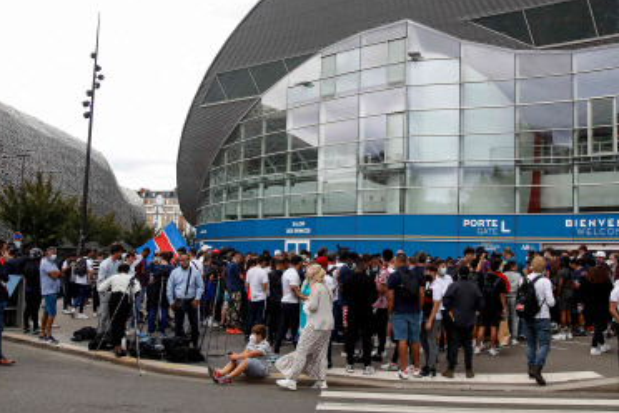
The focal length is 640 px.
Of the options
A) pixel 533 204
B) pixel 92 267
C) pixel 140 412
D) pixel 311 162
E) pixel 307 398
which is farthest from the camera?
pixel 311 162

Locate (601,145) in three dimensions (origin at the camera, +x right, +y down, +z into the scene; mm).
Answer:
(11542, -2421, 25251)

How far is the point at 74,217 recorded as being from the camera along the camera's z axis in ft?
206

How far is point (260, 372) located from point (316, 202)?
20.3 m

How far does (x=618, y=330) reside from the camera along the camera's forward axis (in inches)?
410

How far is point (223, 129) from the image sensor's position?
126 ft

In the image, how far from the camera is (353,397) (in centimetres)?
950

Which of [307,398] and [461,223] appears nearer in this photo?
[307,398]

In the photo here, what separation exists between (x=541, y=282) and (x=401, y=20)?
21.7 metres

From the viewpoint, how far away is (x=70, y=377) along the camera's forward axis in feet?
33.4

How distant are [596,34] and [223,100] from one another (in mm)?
21247

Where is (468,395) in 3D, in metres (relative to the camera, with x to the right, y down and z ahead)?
(2.43, 2.87, 9.94)

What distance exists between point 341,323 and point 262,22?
27.5 meters

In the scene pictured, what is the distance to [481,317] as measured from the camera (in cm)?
1370

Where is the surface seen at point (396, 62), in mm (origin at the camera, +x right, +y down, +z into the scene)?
(3968, -6545, 28760)

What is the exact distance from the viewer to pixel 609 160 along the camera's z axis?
82.2 ft

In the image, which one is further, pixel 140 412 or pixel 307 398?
pixel 307 398

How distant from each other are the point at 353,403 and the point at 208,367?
3.15 metres

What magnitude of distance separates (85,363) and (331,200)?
19014 millimetres

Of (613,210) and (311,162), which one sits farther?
(311,162)

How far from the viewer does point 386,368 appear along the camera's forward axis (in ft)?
38.5

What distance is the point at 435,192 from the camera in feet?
89.4

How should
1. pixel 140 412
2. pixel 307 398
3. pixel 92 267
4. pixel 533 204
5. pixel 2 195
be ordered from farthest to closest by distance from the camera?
pixel 2 195 > pixel 533 204 > pixel 92 267 > pixel 307 398 > pixel 140 412
